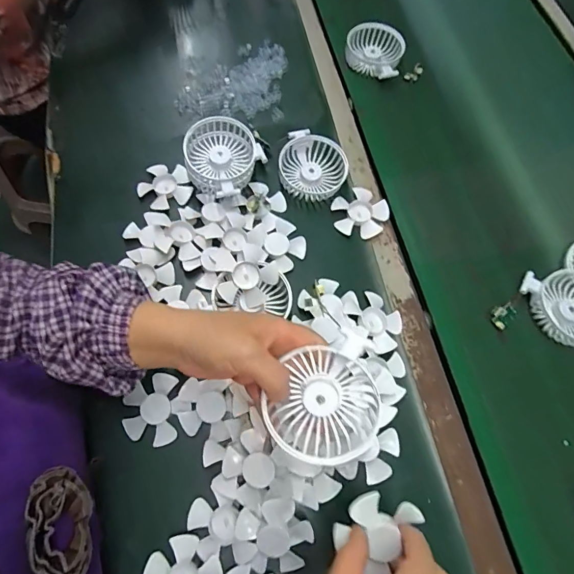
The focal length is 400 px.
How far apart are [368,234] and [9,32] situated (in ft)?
2.152

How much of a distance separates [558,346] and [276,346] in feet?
1.252

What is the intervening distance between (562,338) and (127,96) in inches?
26.51

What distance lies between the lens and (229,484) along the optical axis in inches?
15.37

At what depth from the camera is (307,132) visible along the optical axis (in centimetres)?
53.3

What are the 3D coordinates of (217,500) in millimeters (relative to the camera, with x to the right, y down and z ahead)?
(-69, 207, 387)

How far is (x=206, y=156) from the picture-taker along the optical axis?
506mm

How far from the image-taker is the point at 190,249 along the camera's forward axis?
474mm

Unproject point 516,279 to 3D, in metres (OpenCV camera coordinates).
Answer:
(0.276, -0.010, 0.512)

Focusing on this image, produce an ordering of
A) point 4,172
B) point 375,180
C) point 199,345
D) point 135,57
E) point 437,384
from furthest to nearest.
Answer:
point 4,172 → point 135,57 → point 375,180 → point 437,384 → point 199,345

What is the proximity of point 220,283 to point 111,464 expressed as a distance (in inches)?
8.57

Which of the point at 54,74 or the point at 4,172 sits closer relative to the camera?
the point at 54,74

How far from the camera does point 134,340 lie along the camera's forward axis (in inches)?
12.02

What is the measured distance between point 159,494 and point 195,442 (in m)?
0.058

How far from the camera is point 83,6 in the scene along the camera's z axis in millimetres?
616

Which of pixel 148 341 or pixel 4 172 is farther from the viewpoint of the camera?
pixel 4 172

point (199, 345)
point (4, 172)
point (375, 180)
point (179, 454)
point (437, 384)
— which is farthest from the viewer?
point (4, 172)

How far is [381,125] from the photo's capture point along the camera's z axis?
612mm

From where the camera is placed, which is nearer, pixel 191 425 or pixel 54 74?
pixel 191 425

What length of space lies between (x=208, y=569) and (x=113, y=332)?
0.243 m

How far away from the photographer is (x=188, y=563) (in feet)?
1.212

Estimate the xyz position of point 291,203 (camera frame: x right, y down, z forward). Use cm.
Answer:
(0.3, -11.2, 53.1)

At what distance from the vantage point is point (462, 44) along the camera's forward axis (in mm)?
777
